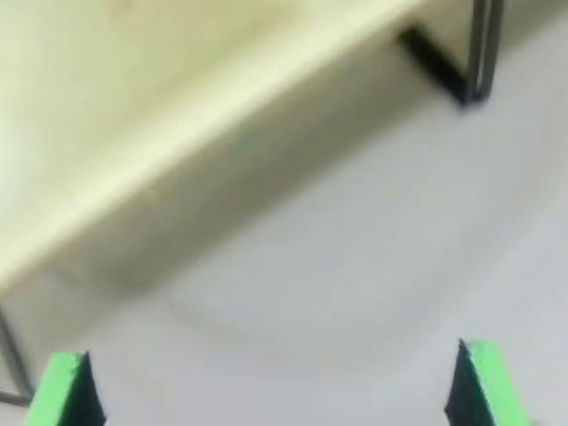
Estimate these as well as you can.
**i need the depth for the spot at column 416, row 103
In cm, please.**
Maybe 47.3 cm.

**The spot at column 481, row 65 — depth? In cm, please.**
Roughly 40.8 cm.

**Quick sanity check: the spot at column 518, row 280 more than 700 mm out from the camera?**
no

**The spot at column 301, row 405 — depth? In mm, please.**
I'd estimate 421 mm.

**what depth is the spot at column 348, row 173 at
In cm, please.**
46.6 cm.

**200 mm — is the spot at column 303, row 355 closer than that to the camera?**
no

